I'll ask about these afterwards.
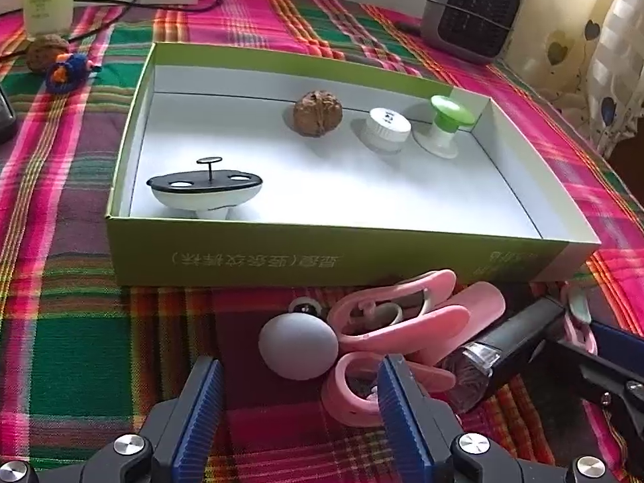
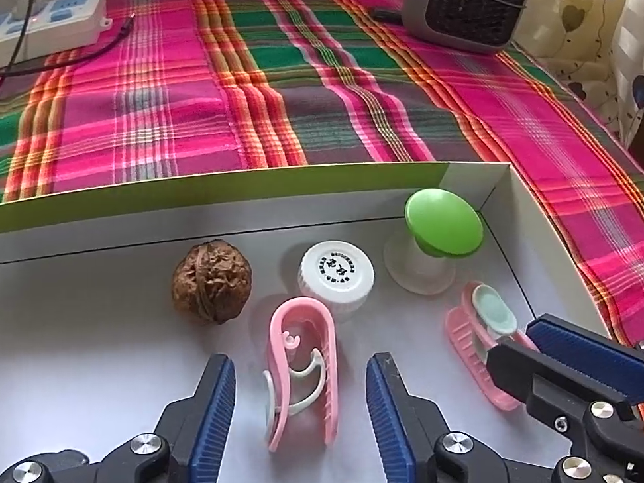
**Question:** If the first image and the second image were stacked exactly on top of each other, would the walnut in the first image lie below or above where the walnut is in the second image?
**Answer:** Above

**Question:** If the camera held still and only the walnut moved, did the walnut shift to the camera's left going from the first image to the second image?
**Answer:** Yes

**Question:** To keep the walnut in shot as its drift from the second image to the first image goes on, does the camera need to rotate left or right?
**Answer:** Right

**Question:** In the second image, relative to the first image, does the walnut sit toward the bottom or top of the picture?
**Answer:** Bottom

